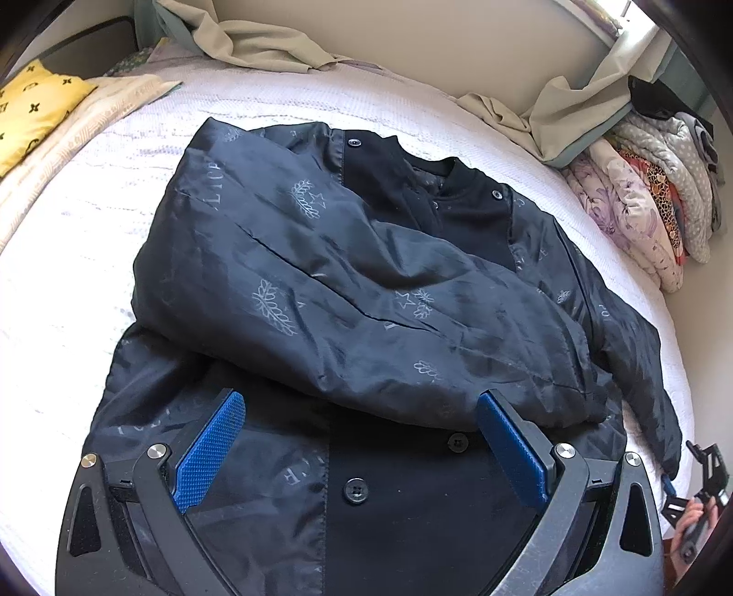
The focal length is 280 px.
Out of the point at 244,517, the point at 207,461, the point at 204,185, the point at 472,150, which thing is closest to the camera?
the point at 207,461

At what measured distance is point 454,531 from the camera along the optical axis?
0.419ft

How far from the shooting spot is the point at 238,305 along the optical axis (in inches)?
4.86

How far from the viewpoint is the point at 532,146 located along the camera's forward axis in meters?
0.540

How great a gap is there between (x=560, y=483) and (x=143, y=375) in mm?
194

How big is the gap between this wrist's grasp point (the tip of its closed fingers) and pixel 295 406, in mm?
41

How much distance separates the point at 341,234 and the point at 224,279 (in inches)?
3.16

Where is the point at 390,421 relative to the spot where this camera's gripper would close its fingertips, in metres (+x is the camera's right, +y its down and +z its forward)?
(0.021, 0.029, 0.028)

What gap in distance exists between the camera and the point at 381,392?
0.447ft

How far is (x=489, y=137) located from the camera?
487 mm

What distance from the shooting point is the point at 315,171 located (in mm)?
191

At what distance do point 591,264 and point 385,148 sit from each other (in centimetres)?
31.4

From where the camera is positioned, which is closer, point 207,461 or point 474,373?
point 207,461

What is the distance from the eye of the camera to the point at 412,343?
155mm

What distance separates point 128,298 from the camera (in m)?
0.166

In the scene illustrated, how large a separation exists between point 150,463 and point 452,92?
918 millimetres

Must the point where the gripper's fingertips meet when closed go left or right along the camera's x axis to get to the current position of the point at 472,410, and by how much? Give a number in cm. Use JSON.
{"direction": "right", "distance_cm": 6.7}

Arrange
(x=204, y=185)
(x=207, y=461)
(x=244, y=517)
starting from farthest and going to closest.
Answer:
(x=204, y=185)
(x=244, y=517)
(x=207, y=461)

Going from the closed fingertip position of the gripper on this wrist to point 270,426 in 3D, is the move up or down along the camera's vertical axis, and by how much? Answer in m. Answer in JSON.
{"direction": "down", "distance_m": 0.026}

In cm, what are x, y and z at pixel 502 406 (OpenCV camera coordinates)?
(5.5, 3.5, 9.2)

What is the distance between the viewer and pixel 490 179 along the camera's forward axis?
306 millimetres

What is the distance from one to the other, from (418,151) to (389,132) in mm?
56

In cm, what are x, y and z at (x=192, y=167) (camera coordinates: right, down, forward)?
(-10.6, -9.4, 14.4)

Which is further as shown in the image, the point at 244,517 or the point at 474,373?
the point at 474,373

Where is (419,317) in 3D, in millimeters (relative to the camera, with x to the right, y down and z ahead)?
(38, 3, 168)

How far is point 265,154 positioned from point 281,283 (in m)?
0.106

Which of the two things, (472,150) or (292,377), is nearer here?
(292,377)
